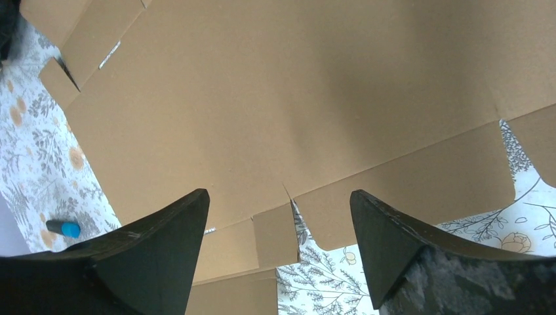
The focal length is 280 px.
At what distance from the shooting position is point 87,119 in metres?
0.411

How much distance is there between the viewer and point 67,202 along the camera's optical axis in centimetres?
51.3

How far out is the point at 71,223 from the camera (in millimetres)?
516

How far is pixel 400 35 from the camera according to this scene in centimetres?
20.5

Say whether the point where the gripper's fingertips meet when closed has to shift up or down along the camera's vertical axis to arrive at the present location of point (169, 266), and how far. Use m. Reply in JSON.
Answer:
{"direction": "down", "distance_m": 0.019}

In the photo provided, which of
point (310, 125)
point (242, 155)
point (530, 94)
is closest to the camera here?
point (530, 94)

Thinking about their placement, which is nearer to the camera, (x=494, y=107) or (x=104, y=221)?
(x=494, y=107)

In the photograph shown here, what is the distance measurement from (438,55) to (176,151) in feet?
0.942

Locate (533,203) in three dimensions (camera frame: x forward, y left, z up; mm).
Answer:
(196, -177, -30)

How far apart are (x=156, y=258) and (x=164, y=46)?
0.938ft

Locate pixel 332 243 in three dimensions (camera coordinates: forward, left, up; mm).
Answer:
(262, -48, -77)

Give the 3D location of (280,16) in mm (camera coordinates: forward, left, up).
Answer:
(242, 0, 124)

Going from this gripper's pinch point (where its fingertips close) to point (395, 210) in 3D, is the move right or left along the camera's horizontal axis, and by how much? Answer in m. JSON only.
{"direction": "right", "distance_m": 0.046}

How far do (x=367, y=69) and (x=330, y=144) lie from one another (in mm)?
69

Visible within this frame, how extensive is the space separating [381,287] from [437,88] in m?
0.159

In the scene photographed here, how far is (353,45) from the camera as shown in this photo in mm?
222

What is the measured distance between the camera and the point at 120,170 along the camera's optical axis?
40.5 cm

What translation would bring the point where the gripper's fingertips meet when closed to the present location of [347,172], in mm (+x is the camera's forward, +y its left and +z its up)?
(102, -60, 8)

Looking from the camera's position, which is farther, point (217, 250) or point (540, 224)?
point (217, 250)

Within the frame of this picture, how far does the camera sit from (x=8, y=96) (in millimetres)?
511

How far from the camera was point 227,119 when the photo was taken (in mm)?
297

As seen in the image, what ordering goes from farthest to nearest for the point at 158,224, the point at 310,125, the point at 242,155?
the point at 242,155, the point at 310,125, the point at 158,224

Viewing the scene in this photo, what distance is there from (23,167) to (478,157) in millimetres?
746

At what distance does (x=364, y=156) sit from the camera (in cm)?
24.0

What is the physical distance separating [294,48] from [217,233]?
23.2 centimetres

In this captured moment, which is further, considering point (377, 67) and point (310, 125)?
point (310, 125)

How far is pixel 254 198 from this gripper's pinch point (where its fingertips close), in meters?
0.162
